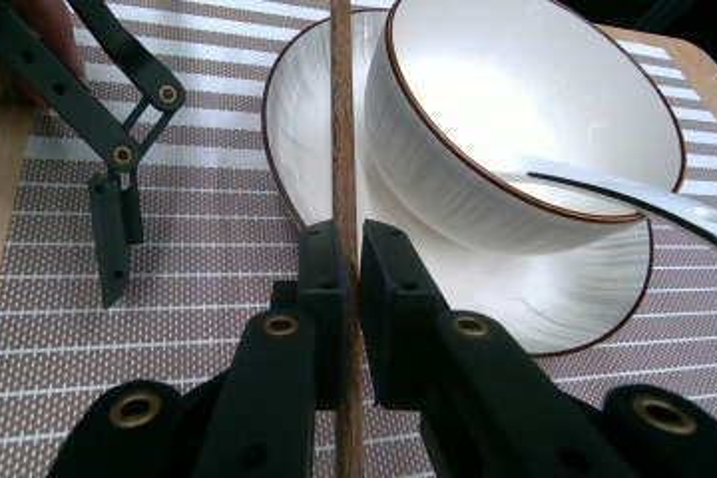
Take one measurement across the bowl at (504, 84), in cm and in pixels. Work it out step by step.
Physical span ~ 11.2 cm
Opposite edges: (367, 127), (678, 127)
Span in pixels = 678 - 367 = 311 px
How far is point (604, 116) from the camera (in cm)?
17.3
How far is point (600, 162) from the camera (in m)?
0.167
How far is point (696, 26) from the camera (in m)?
1.033
